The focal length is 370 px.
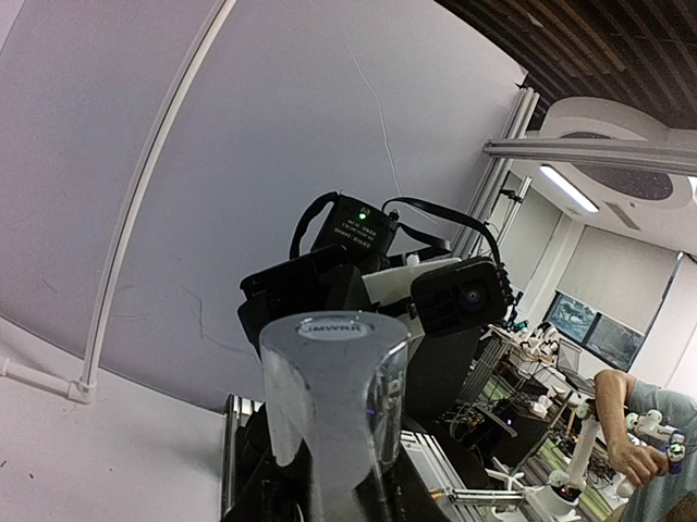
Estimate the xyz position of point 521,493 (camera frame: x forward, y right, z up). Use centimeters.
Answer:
(75.6, 47.9, -62.9)

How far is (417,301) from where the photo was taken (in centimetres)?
19.5

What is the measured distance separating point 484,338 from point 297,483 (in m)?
3.17

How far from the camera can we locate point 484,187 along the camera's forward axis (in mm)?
720

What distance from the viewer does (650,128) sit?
1625 millimetres

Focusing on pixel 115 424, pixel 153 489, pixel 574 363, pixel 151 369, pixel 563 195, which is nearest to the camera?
pixel 153 489

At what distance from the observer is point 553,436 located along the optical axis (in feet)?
10.60

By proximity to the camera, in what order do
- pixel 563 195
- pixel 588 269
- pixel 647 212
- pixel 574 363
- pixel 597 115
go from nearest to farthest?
pixel 597 115 → pixel 574 363 → pixel 647 212 → pixel 563 195 → pixel 588 269

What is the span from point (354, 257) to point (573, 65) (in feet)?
8.24

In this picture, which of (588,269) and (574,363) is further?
(588,269)

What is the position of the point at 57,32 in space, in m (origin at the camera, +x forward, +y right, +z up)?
(0.487, -0.552, 0.435)

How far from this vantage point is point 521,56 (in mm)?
2127

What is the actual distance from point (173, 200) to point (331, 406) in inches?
25.30

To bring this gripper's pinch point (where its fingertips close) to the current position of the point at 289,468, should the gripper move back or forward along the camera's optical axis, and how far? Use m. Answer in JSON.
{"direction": "back", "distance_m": 0.025}

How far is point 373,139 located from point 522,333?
268.5 cm

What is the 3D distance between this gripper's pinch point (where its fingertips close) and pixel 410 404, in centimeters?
144.4

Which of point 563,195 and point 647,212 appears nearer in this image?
point 647,212

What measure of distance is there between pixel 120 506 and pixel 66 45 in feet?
2.62

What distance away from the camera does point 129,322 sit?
0.64m

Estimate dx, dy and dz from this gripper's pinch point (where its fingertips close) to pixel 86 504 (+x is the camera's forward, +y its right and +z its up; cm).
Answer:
(25.2, -34.7, -29.2)

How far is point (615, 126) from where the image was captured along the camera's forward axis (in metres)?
1.82

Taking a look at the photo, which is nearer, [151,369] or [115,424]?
[115,424]

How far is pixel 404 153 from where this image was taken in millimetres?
679

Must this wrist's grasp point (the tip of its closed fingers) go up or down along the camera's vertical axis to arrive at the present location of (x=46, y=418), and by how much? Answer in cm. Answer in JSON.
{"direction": "down", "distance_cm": 21.5}

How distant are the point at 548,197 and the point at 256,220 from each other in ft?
15.10

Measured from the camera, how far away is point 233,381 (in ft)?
2.39

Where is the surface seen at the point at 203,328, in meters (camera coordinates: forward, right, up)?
(0.688, -0.268, -0.147)
